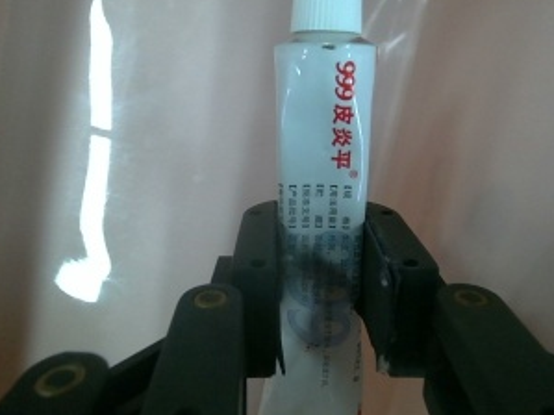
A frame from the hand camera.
Range to the white ointment tube near (x=323, y=143) (cm)? Digits only. 9.0
dist the white ointment tube near (x=323, y=143) to the point at (x=277, y=330) (cm)? Digits only. 4.1
Give an estimate of the distance between the point at (x=76, y=212) and the point at (x=178, y=304). Give it in cm. Digits only. 9.5
Answer this for the image: the point at (x=178, y=304) closer to the camera than the point at (x=301, y=280)? (Y/N) Y
Find the depth of the point at (x=277, y=330). Give it in cm. Digits only. 7.8
closer one? the point at (x=208, y=156) / the point at (x=306, y=373) point at (x=306, y=373)
The point at (x=82, y=23) — depth (cm)? Digits only. 13.7
How far is the point at (x=208, y=156) from the point at (x=306, y=373) (cm)? Digits only. 8.6
